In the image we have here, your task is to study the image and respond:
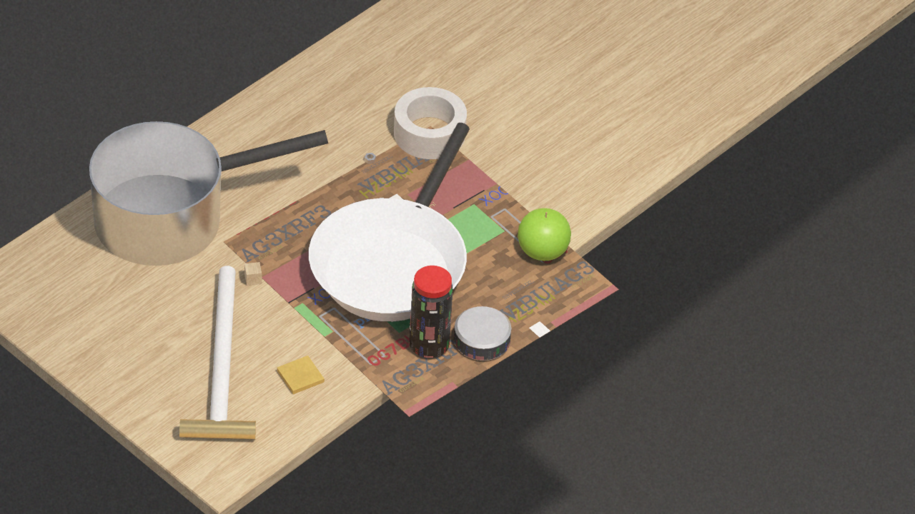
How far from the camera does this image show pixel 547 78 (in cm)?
548.9

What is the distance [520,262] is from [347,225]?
10.71 inches

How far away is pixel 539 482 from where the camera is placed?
586.8cm

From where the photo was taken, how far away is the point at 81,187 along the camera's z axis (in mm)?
6308

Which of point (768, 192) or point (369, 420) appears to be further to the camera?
point (768, 192)

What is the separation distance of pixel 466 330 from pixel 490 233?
241mm

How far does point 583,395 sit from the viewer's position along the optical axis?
19.716ft

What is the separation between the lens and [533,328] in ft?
16.777

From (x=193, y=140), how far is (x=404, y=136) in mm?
343

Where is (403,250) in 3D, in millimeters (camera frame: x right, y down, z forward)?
(-83, -9, 5206)

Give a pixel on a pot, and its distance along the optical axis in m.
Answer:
(166, 189), 5.276 m

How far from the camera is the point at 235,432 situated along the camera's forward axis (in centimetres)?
492.3

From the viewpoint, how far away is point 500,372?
19.813 ft

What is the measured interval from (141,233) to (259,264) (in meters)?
0.184

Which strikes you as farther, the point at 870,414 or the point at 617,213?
the point at 870,414

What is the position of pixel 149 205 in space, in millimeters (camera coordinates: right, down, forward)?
(-477, -79, 5250)

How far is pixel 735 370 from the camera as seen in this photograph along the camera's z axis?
606.5 cm

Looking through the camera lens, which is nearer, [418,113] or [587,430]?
[418,113]
